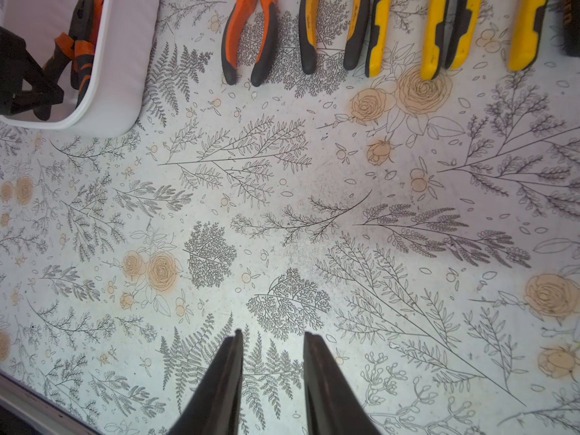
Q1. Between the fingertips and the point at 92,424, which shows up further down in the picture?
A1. The point at 92,424

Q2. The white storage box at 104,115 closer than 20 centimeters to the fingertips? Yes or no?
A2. No

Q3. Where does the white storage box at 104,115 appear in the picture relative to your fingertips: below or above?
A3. Above

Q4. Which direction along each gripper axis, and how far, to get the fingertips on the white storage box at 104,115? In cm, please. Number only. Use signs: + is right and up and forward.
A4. [-17.0, 6.0, 19.8]

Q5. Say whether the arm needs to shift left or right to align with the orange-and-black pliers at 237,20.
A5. left

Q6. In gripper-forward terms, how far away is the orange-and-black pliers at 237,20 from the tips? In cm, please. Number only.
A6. 23.0

